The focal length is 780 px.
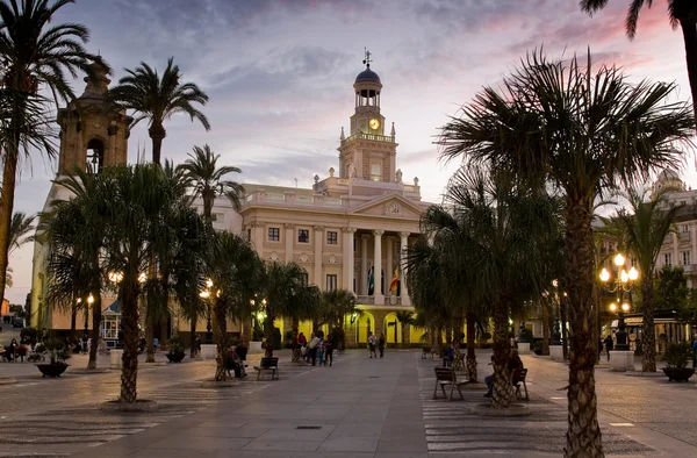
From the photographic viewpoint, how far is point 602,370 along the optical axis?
35.7 m

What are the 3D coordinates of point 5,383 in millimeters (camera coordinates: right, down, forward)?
(-11566, 5186, 26266)

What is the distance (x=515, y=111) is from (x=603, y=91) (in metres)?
1.16

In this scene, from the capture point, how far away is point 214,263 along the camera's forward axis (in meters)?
19.0

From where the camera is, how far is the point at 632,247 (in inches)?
1307

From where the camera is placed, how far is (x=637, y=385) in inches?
1033

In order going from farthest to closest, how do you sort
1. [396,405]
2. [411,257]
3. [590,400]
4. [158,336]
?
[158,336] > [411,257] > [396,405] > [590,400]

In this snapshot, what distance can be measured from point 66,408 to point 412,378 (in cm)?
1564

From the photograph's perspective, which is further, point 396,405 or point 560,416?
point 396,405

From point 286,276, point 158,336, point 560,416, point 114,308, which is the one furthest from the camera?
point 158,336

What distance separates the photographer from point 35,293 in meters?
73.7

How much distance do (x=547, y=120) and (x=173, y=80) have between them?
1244 inches

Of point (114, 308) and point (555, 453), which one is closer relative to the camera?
point (555, 453)

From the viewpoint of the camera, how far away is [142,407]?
1775 centimetres

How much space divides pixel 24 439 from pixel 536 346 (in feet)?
174

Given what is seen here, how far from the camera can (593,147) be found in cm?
1019

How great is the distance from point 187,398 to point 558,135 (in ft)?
47.0

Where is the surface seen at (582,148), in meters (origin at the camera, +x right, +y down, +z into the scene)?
(2.99, -1.03, 9.97)

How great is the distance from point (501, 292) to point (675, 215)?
744 inches

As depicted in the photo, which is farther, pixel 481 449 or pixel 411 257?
pixel 411 257

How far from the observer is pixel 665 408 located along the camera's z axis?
18.7m

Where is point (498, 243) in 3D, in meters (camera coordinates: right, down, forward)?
(3.47, 0.34, 18.00)

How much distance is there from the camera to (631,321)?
166ft
